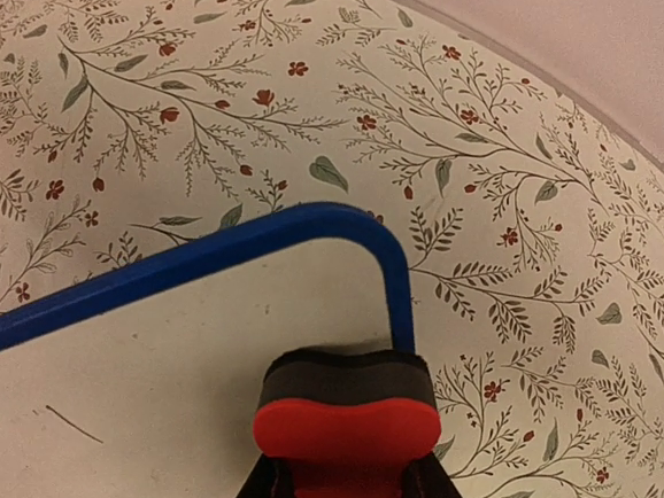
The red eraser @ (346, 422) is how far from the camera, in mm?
70 mm
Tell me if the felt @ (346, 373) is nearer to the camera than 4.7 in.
yes
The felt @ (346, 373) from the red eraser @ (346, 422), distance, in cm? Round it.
1 cm
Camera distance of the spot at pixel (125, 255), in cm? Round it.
23 cm
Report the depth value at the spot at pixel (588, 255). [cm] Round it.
28 cm
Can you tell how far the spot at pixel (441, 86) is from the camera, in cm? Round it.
31 cm
